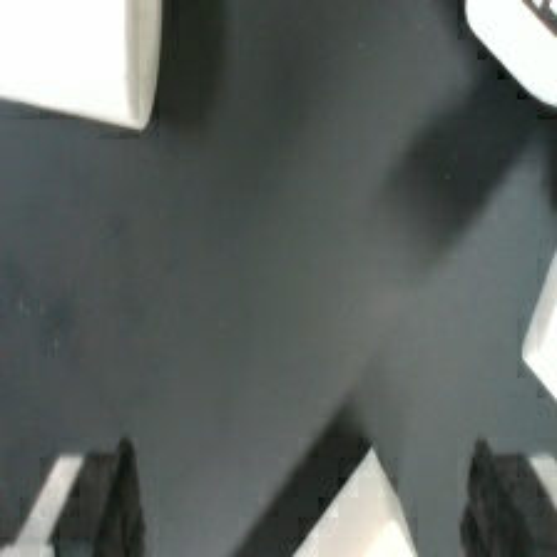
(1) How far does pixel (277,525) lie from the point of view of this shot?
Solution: About 18.0 cm.
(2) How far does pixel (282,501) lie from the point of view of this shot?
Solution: About 17.8 cm.
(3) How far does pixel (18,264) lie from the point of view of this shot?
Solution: About 15.2 cm.
